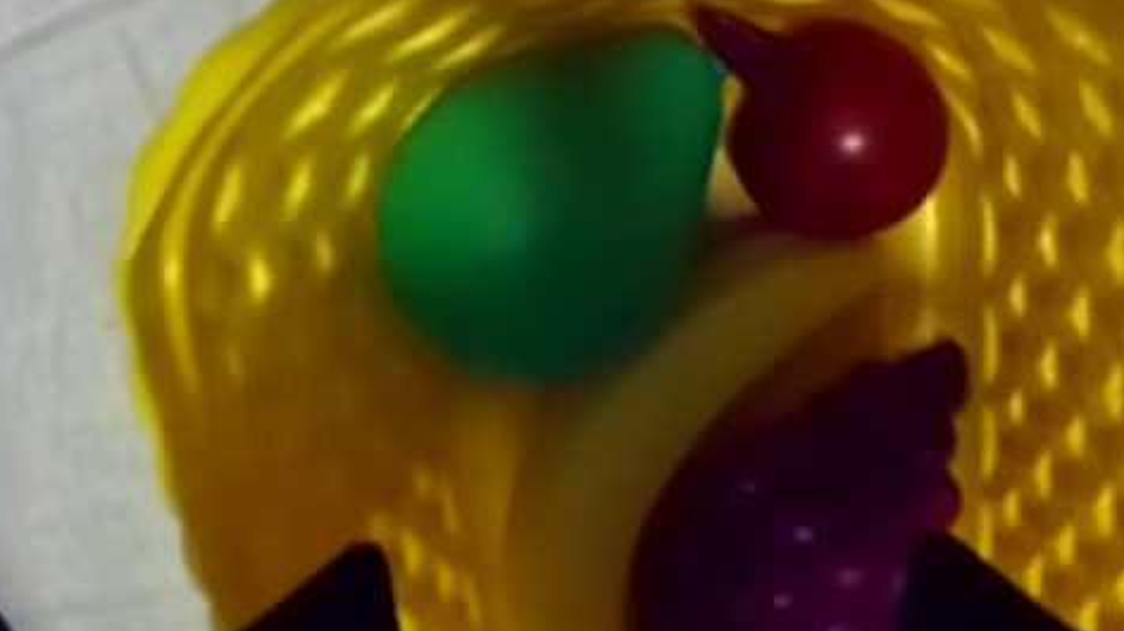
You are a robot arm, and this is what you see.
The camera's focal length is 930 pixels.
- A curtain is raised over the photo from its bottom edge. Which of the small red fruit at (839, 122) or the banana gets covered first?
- The banana
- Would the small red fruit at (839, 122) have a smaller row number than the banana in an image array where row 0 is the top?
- Yes
